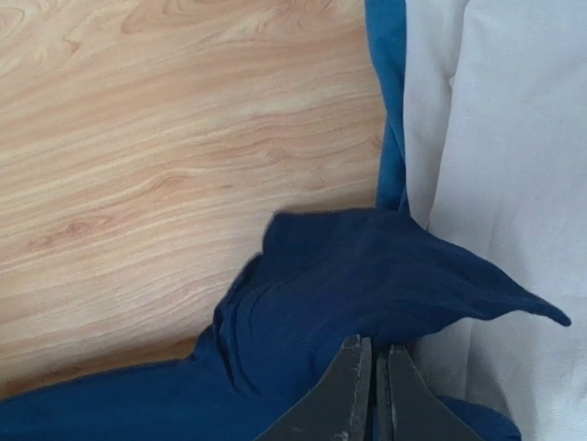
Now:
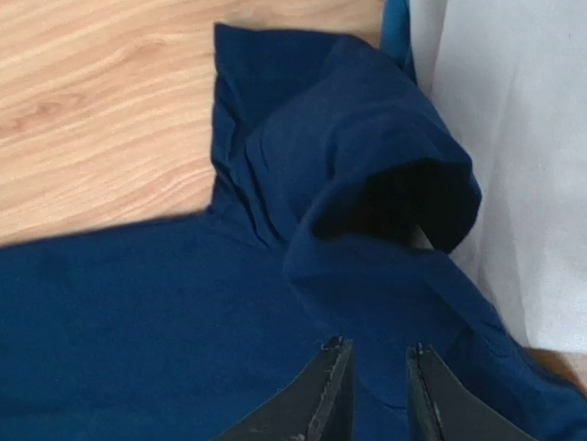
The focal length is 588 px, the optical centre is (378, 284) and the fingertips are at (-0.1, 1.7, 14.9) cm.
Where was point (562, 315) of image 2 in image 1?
[536, 421]
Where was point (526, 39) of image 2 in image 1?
[504, 199]
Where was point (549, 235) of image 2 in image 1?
[525, 354]
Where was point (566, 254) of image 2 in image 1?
[539, 370]
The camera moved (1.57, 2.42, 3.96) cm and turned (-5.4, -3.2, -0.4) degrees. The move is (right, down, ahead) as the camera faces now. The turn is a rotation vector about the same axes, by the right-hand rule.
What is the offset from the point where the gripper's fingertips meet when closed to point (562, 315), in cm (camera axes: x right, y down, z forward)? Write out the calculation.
Match in image 1: (536, 421)
Lens distortion: small
Corrected for the turn = (536, 421) rotated by (5.4, 3.2, 0.4) degrees = (568, 367)
Shift in y = 367 - 315 = 52 px
Pixels from centre = 367 - 284 = 83 px
Depth = (focal length · move down - pixels from centre · move ahead) / shift = (588 · 2.42 - 83 · 3.96) / 52 = (1422.96 - 328.68) / 52 = 1094.28 / 52 = 21.0 cm
Right of the camera = (x - centre x) · depth / focal length = (562 - 378) · 21.0 / 588 = 6.6 cm
Down from the camera = (y - centre y) · depth / focal length = (315 - 284) · 21.0 / 588 = 1.1 cm
Offset = (right, down, depth) - fingertips = (6.6, 1.1, 21.0) - (-0.1, 1.7, 14.9) = (6.7, -0.6, 6.1) cm
Between the fingers? no
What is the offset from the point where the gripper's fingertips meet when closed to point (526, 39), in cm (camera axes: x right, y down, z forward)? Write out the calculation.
Match in image 1: (504, 199)
Lens distortion: small
Corrected for the turn = (504, 199) rotated by (5.4, 3.2, 0.4) degrees = (542, 141)
Shift in y = 141 - 39 = 102 px
Pixels from centre = 141 - 284 = -143 px
Depth = (focal length · move down - pixels from centre · move ahead) / shift = (588 · 2.42 - (-143) · 3.96) / 102 = (1422.96 - (-566.28)) / 102 = 1989.24 / 102 = 19.5 cm
Right of the camera = (x - centre x) · depth / focal length = (526 - 378) · 19.5 / 588 = 4.9 cm
Down from the camera = (y - centre y) · depth / focal length = (39 - 284) · 19.5 / 588 = -8.1 cm
Offset = (right, down, depth) - fingertips = (4.9, -8.1, 19.5) - (-0.1, 1.7, 14.9) = (5.0, -9.8, 4.6) cm
Between the fingers? no
